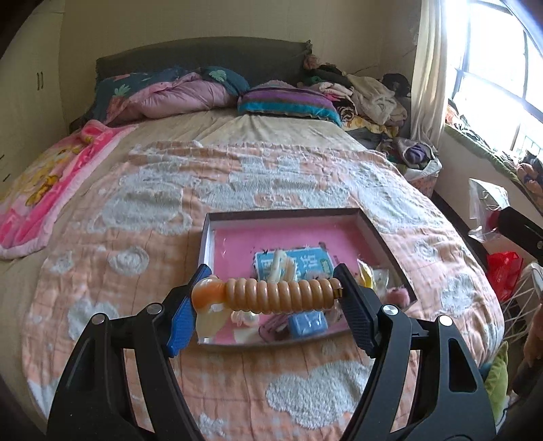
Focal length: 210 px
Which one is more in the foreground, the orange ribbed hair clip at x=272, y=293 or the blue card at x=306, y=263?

the orange ribbed hair clip

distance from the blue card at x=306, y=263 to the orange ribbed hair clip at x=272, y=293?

23.8 centimetres

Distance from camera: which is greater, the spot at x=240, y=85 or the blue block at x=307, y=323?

the spot at x=240, y=85

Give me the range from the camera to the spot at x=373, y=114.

142.4 centimetres

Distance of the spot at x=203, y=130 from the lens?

83.3 centimetres

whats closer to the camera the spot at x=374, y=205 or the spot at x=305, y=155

the spot at x=374, y=205

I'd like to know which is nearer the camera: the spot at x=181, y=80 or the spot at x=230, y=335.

the spot at x=230, y=335

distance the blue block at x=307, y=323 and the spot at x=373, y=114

173.5 centimetres

